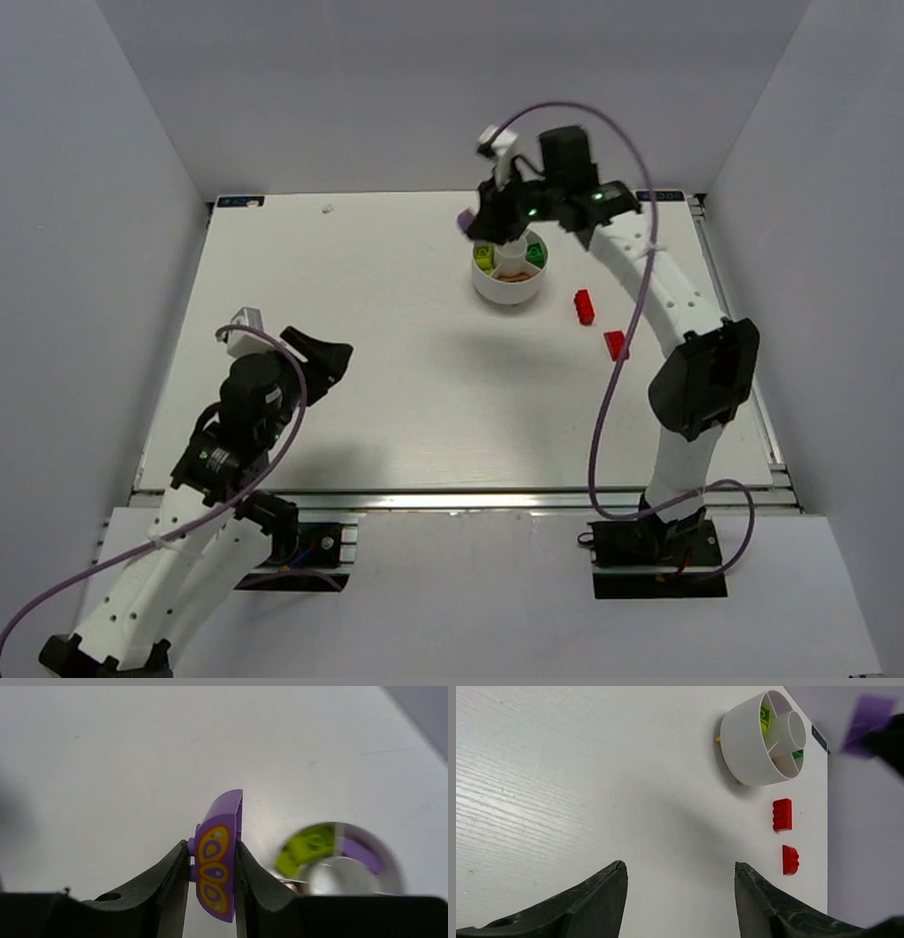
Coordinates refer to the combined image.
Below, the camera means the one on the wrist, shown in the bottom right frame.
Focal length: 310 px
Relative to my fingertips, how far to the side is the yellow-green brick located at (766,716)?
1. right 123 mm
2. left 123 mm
1

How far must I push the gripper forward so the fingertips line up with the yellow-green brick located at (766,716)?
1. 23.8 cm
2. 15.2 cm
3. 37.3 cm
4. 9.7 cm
3

